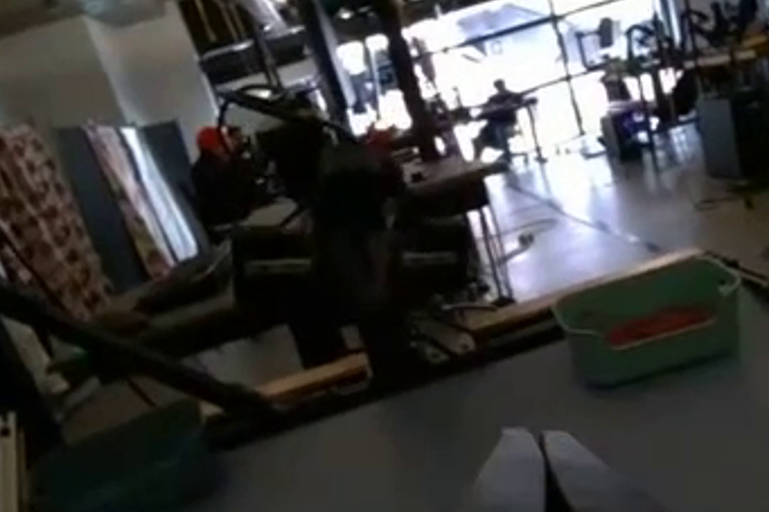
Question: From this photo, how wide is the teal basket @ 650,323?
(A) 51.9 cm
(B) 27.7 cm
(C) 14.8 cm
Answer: (C)

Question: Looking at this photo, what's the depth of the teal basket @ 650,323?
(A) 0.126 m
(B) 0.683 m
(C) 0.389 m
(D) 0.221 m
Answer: (B)

